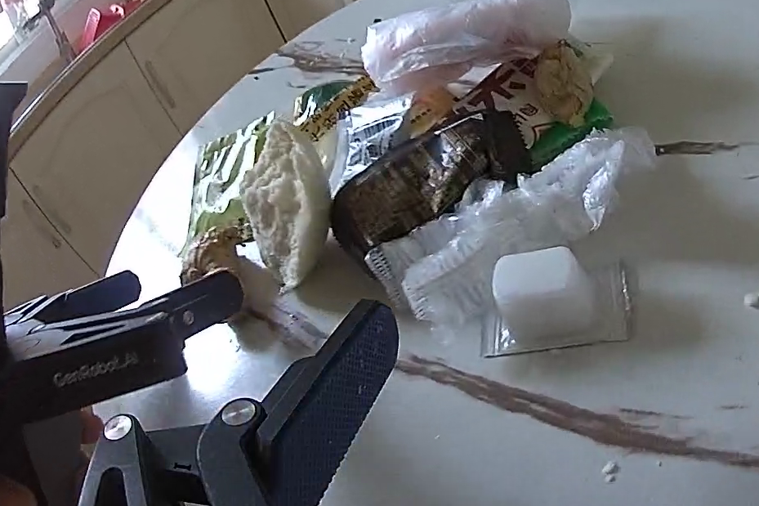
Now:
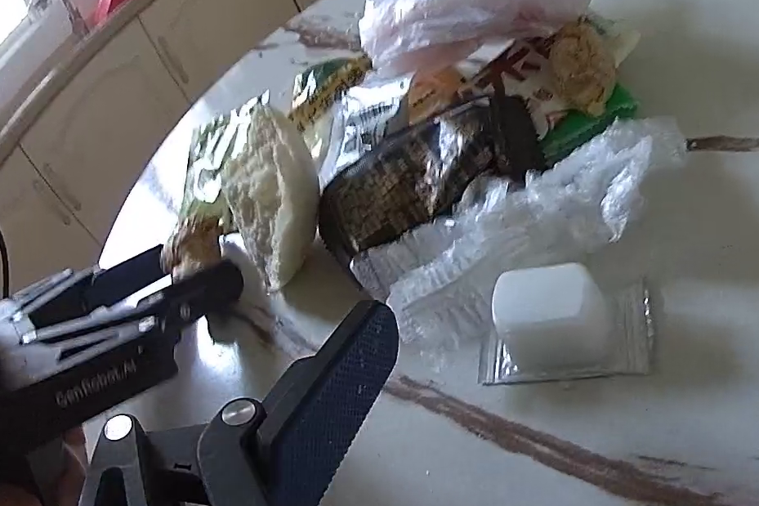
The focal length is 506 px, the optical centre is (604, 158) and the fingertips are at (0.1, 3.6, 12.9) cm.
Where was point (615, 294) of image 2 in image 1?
[597, 274]
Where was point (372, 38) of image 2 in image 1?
[374, 61]
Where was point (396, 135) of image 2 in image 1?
[401, 146]
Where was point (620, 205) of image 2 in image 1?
[598, 197]
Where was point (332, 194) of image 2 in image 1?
[344, 199]
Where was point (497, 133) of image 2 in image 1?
[491, 143]
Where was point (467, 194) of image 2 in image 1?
[467, 195]
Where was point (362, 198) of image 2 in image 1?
[373, 200]
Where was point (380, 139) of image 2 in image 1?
[385, 150]
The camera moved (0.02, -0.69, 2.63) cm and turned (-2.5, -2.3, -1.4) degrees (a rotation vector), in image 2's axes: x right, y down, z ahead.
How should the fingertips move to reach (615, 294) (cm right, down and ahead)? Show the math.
In image 1: (597, 274)
Lens distortion: small
Corrected for the turn = (597, 274) rotated by (2.5, 2.3, 1.4) degrees = (615, 251)
Shift in y = 251 - 294 = -43 px
Pixels from centre = 251 - 158 = 93 px
Depth = (focal length * move down - pixels from centre * move ahead) / shift = (506 * (-0.69) - 93 * 2.63) / (-43) = (-349.14 - 244.59) / (-43) = -593.73 / (-43) = 13.8 cm
Right of the camera = (x - centre x) * depth / focal length = (615 - 604) * 13.8 / 506 = 0.3 cm
Down from the camera = (y - centre y) * depth / focal length = (294 - 158) * 13.8 / 506 = 3.7 cm
From the fingertips = (right, down, depth) - fingertips = (0.3, 3.7, 13.8) - (0.1, 3.6, 12.9) = (0.2, 0.1, 0.9) cm
If I closed now, would that point be between the fingertips? maybe
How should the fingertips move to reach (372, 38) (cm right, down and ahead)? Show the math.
In image 1: (374, 61)
Lens distortion: noticeable, but triangulation still works here
Corrected for the turn = (374, 61) rotated by (2.5, 2.3, 1.4) degrees = (399, 34)
Shift in x = 399 - 372 = 27 px
Pixels from centre = 399 - 604 = -205 px
Depth = (focal length * move right - pixels from centre * move ahead) / shift = (506 * 0.02 - (-205) * 2.63) / 27 = (10.12 - (-539.15)) / 27 = 549.27 / 27 = 20.3 cm
Right of the camera ~ -10.3 cm
Down from the camera ~ -5.3 cm
From the fingertips = (right, down, depth) - fingertips = (-10.3, -5.3, 20.3) - (0.1, 3.6, 12.9) = (-10.4, -8.9, 7.4) cm
If I closed now, would that point be between the fingertips? no
